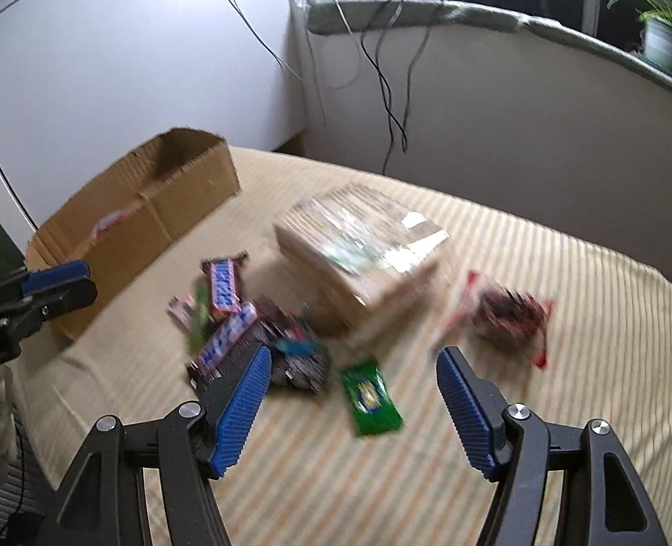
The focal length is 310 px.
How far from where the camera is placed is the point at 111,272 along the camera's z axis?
0.229 metres

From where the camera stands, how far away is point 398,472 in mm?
142

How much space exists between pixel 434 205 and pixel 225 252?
20.0cm

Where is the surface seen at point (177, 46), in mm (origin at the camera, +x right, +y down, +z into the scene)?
(-267, -371, 350)

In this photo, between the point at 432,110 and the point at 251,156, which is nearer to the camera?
the point at 251,156

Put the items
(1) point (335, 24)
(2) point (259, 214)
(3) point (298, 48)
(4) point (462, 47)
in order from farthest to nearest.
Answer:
(3) point (298, 48) > (1) point (335, 24) > (4) point (462, 47) > (2) point (259, 214)

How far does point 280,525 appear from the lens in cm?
12.6

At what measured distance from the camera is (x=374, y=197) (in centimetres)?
23.3

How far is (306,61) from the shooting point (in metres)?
0.569

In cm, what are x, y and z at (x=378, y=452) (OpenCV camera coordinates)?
(2.3, 10.2, 15.2)

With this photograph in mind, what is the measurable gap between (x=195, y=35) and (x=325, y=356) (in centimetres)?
54.3

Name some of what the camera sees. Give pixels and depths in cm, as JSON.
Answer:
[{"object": "green packet", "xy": [372, 396], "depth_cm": 17.0}, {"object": "striped cloth", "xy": [415, 496], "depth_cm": 13.1}]

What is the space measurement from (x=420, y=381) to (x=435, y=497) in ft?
0.244

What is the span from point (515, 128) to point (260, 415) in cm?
57.0

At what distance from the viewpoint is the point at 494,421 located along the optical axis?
66 mm

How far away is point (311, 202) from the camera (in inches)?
9.17

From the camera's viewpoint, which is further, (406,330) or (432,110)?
(432,110)

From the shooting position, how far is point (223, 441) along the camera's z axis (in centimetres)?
6.7
